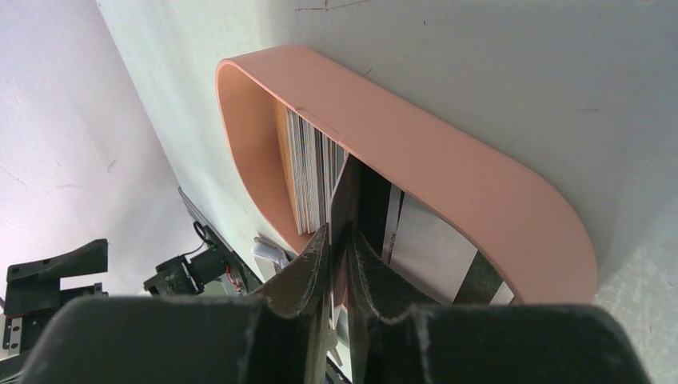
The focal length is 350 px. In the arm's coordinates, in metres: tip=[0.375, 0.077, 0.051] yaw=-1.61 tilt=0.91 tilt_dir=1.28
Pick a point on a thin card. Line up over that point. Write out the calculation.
Thin card: pixel (344, 188)
Spot straight below the gripper: (370, 212)
Gap right in the image ≈ 0.003 m
Gap up in the image ≈ 0.024 m
Image right, in the arm's axes = (cos(yaw), sin(yaw)) = (cos(-1.61), sin(-1.61)) = (-0.039, -0.999)
Image up, in the arm's axes = (-sin(yaw), cos(yaw)) = (0.999, -0.039)
Move = gap right × image right + gap up × image up = 0.003 × (-0.039, -0.999) + 0.024 × (0.999, -0.039) = (0.024, -0.004) m
New position = tip + move = (0.375, 0.077) + (0.024, -0.004) = (0.399, 0.073) m
Distance to move = √(0.024² + (-0.004)²) = 0.024 m
Already lined up (within 0.02 m)? 0.024 ≥ 0.02, so no
